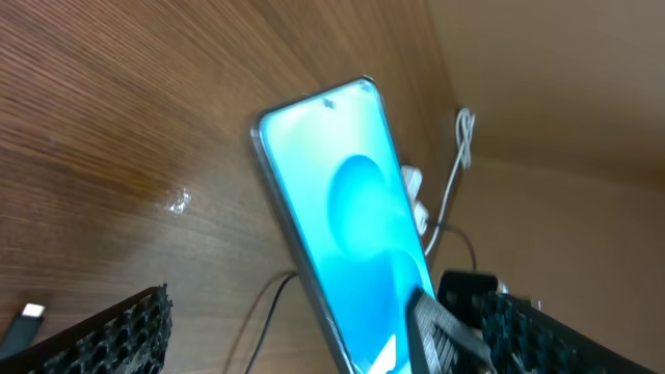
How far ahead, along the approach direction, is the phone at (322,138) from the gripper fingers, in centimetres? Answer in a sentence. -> To be level with the phone at (322,138), the gripper must still advance 4 centimetres.
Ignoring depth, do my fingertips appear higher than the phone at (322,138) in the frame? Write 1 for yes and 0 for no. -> 0.
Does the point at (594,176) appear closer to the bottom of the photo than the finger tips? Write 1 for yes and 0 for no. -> 0.
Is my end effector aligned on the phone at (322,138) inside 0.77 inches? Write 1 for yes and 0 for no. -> 0
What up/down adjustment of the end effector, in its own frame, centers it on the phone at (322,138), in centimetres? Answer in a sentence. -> The up/down move of the end effector in its own frame that lines it up with the phone at (322,138) is 4 centimetres up.
